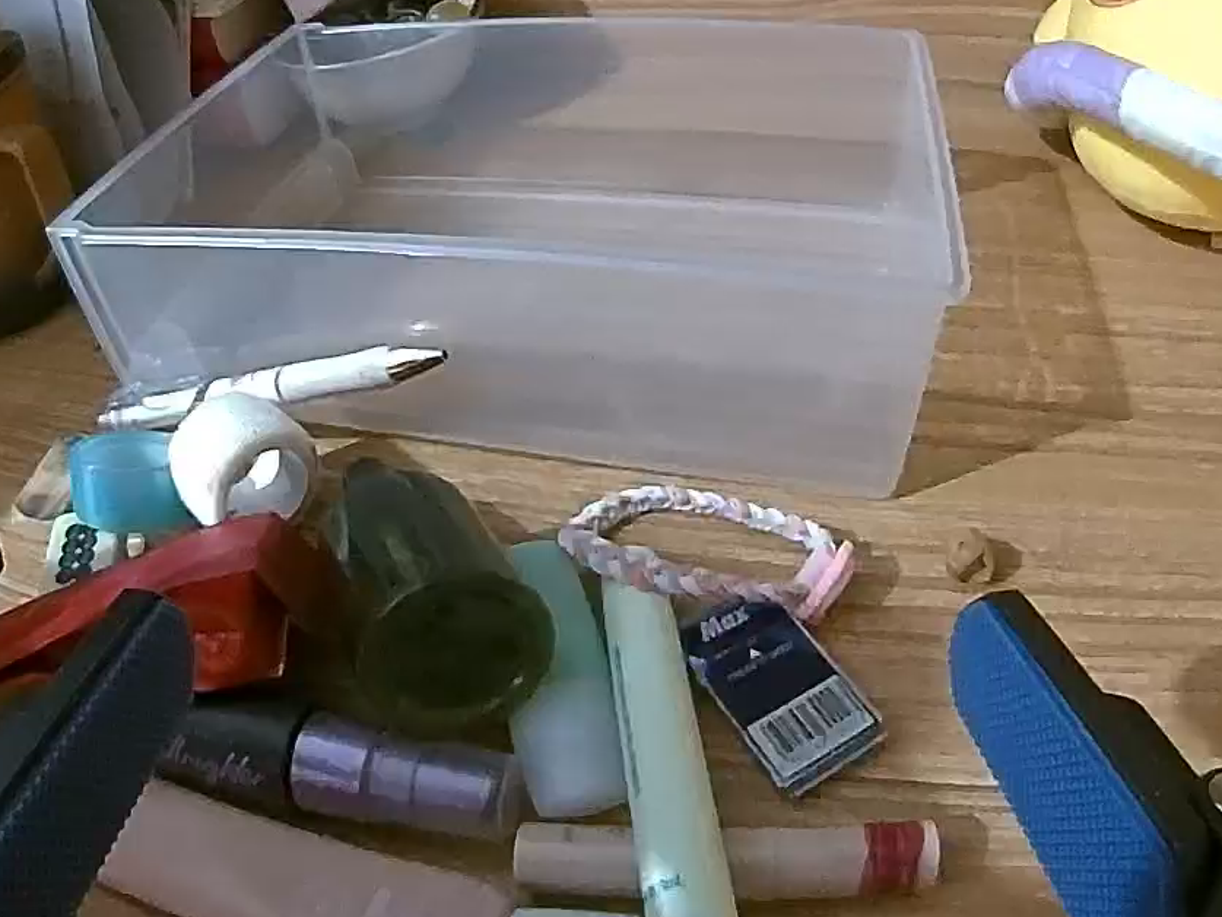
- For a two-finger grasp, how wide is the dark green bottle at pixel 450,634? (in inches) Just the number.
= 1.3
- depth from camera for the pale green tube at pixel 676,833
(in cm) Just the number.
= 14.1
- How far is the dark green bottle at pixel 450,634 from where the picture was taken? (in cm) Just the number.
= 17.3
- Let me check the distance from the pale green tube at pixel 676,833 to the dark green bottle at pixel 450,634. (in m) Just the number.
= 0.060
